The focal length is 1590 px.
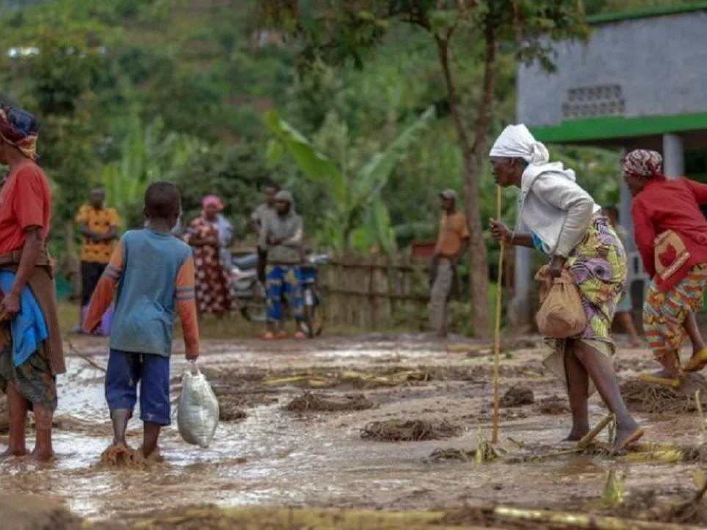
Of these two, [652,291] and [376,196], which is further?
[376,196]

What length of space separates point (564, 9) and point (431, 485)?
13.1 metres

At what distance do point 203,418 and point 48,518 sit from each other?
3.05m

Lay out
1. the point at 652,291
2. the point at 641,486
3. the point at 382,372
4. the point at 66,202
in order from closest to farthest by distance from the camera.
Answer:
the point at 641,486, the point at 652,291, the point at 382,372, the point at 66,202

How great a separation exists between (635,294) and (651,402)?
42.7ft

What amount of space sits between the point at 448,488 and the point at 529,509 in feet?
3.88

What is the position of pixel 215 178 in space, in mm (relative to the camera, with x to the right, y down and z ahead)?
(-2260, -1416, 25999)

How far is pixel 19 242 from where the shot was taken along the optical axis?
27.5 feet

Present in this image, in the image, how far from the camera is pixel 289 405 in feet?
37.0

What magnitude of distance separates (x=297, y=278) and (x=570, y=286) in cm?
1223

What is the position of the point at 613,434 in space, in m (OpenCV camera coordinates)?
(1.36, 0.88, 8.28)

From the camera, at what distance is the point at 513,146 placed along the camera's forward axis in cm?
841

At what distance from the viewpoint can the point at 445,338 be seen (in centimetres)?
2052

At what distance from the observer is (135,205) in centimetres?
2711

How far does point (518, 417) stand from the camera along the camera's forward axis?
10329mm

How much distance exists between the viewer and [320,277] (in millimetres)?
24359

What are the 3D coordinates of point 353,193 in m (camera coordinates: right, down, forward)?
(0.01, -1.20, 26.45)

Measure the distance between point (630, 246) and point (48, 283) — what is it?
1476 centimetres

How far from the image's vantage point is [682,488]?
6626 millimetres

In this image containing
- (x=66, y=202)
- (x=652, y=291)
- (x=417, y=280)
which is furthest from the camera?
(x=66, y=202)

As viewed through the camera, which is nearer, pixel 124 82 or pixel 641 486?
pixel 641 486

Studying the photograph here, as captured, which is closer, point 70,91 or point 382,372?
point 382,372

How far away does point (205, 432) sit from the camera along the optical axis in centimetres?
855
